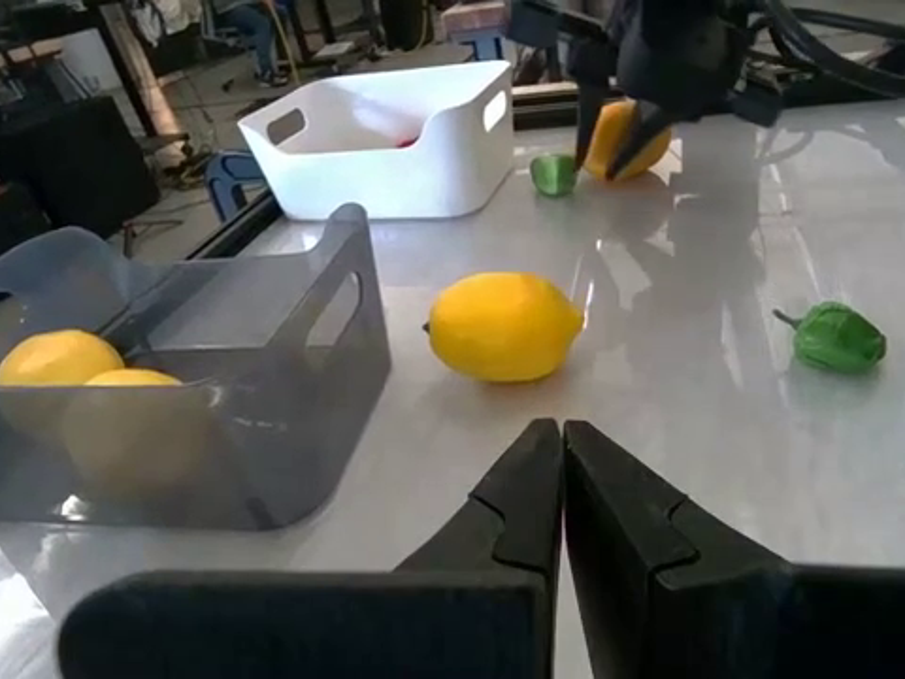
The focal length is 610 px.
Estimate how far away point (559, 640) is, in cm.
19.0
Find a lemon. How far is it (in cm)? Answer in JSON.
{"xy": [508, 321], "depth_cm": 26.3}
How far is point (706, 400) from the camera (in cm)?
26.4
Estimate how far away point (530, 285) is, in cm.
27.3
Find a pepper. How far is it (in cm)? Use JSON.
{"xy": [838, 338], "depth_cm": 25.4}
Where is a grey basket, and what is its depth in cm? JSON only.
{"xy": [210, 453], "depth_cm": 21.4}
